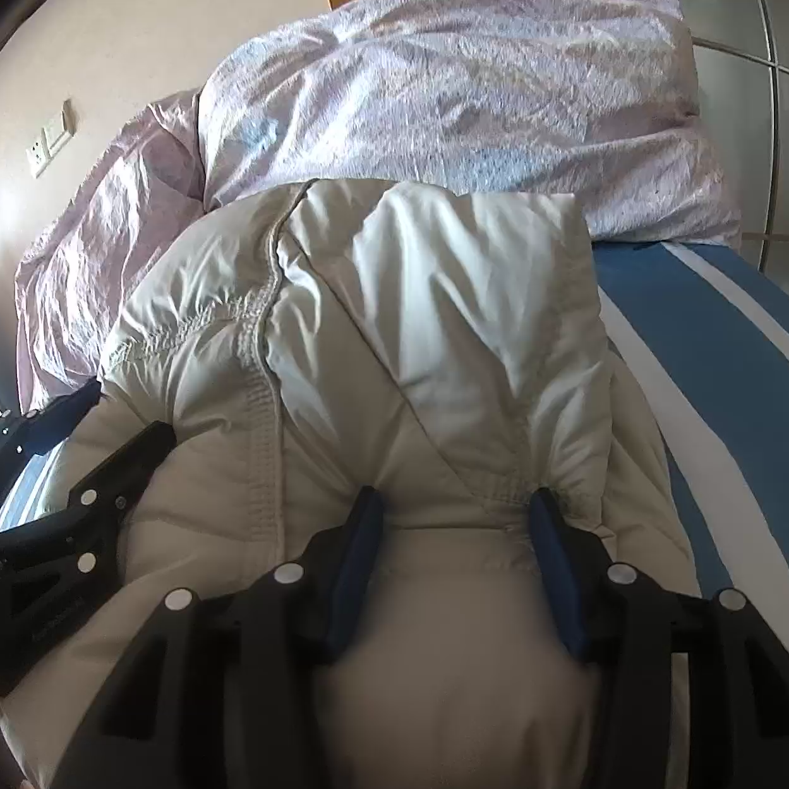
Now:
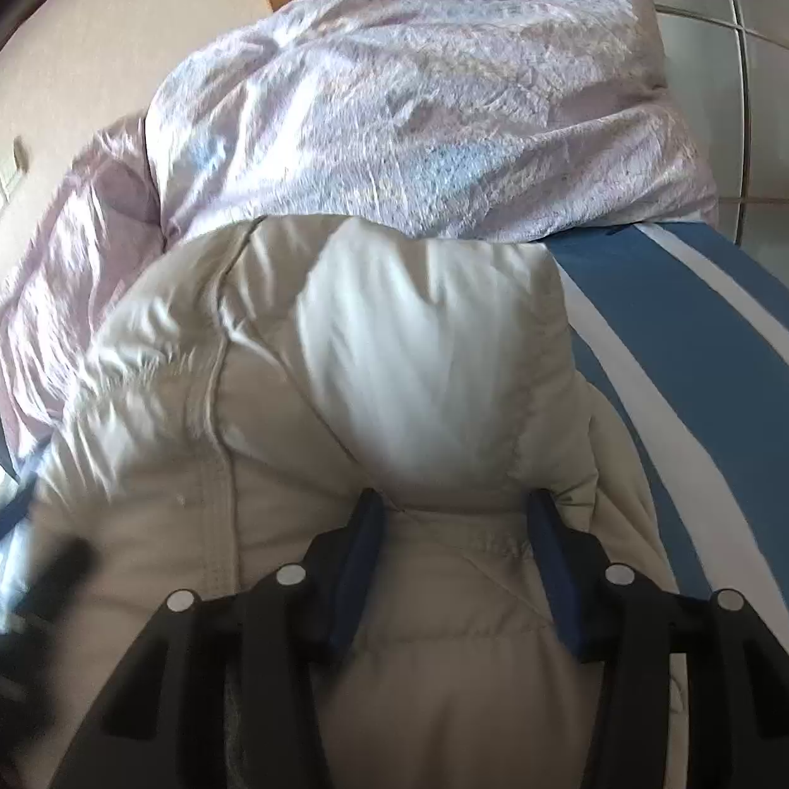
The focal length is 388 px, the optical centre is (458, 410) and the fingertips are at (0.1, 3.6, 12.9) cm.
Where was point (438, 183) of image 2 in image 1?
[479, 183]
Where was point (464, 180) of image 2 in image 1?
[504, 183]
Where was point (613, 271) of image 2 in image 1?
[639, 283]
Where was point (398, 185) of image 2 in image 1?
[441, 181]
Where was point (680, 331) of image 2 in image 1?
[698, 338]
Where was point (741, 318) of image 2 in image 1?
[755, 332]
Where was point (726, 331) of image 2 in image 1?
[741, 342]
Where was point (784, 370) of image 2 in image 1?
out of view
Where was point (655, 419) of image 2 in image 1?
[677, 418]
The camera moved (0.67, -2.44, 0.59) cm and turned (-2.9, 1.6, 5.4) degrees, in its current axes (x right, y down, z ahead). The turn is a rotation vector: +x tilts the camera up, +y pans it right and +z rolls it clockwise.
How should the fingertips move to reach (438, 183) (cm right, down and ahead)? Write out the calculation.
Same point in image 1: (479, 183)
Lens distortion: too large to triangulate
Depth ≈ 27.2 cm
Right of the camera ≈ -1.6 cm
Down from the camera ≈ -18.2 cm
From the fingertips = (right, down, depth) - fingertips = (-1.6, -18.2, 27.2) - (0.1, 3.6, 12.9) = (-1.7, -21.8, 14.3) cm
Would closing now pinch that exact spot? no
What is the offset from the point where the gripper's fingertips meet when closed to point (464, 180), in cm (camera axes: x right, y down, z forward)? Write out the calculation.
Same point in image 1: (504, 183)
Lens distortion: too large to triangulate
Depth ≈ 27.1 cm
Right of the camera ≈ 0.5 cm
Down from the camera ≈ -18.4 cm
From the fingertips = (right, down, depth) - fingertips = (0.5, -18.4, 27.1) - (0.1, 3.6, 12.9) = (0.4, -22.0, 14.2) cm
Would closing now pinch that exact spot? no
